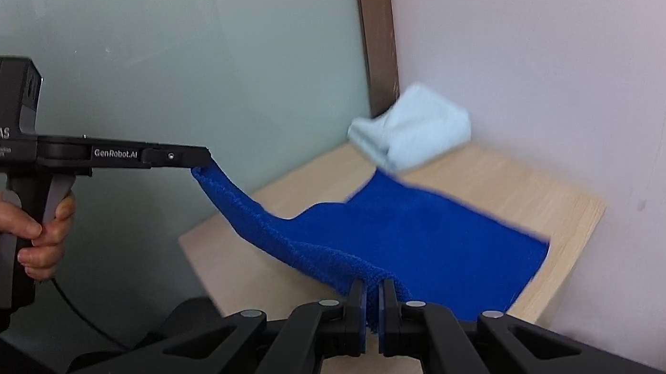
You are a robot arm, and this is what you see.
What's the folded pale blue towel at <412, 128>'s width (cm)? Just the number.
16.2
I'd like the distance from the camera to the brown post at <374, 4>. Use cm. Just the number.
51.9
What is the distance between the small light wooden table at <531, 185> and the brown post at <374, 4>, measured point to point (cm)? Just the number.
37.4
